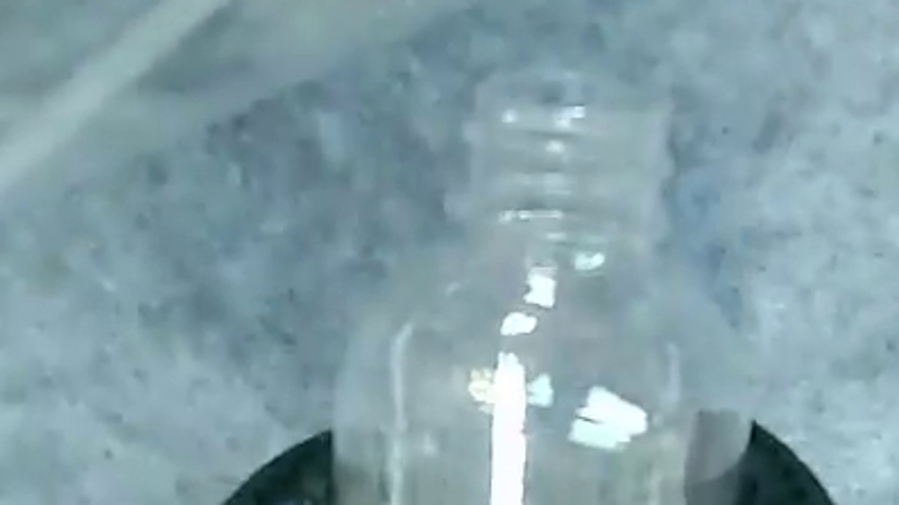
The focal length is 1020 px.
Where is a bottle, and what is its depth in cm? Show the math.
Pixel: (542, 431)
Edges: (335, 436), (743, 446)
Size in pixels = sqrt((743 - 335)^2 + (446 - 436)^2) = 408 px
Physical size ≈ 4.6 cm
Distance = focal length * physical size / size in pixels = 1020 * 4.6 / 408 = 11.5 cm
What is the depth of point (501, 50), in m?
0.108
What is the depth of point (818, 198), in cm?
11.3
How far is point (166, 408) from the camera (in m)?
0.127
